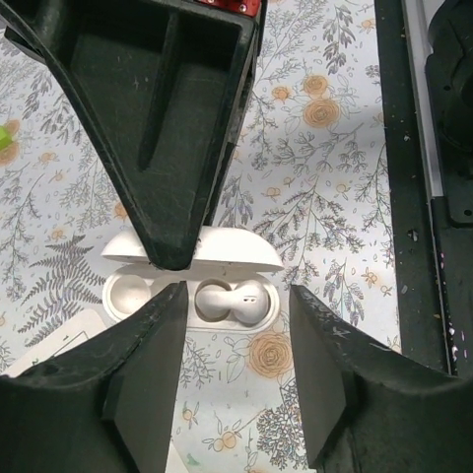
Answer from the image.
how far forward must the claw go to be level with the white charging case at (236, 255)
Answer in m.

0.008

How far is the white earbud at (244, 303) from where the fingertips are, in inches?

0.2

